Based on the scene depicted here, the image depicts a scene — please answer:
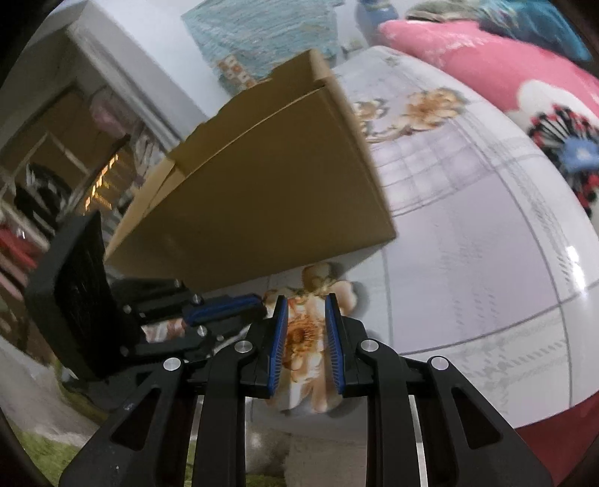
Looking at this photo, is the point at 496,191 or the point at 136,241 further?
the point at 136,241

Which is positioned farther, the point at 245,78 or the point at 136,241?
the point at 245,78

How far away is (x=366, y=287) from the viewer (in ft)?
0.482

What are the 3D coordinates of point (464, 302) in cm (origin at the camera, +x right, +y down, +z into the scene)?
(8.6, 3.0, 10.2)

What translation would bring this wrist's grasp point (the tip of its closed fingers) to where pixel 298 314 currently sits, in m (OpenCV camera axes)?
(-0.007, 0.013, 0.033)

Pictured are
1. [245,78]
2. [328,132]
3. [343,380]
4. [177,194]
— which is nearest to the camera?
[343,380]

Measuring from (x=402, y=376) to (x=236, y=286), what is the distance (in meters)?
0.185

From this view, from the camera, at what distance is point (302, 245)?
160 mm

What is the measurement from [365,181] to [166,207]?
119 mm

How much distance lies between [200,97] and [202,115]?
0.605ft

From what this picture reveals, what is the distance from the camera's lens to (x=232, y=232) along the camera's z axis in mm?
147

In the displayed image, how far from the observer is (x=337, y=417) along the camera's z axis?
108 mm

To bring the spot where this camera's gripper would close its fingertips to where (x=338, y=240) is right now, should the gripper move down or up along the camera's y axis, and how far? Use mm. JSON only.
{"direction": "up", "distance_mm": 41}

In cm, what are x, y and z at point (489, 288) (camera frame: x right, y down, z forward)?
(9.8, 2.2, 9.4)

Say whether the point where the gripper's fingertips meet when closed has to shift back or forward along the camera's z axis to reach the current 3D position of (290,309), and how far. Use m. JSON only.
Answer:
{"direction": "forward", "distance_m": 0.040}

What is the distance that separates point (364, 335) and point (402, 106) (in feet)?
0.870

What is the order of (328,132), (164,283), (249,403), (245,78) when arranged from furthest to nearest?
1. (245,78)
2. (164,283)
3. (249,403)
4. (328,132)

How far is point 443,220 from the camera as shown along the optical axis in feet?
0.439

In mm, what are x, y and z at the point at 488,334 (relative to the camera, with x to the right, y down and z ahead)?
(92, 45, 83)

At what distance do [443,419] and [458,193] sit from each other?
14.2 cm

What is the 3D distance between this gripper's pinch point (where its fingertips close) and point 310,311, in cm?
3.2

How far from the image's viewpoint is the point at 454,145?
0.149 metres

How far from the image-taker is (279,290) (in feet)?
0.605

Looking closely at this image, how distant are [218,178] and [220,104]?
2.115 meters

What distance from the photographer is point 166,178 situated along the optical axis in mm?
315

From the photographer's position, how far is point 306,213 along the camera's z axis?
5.23 inches
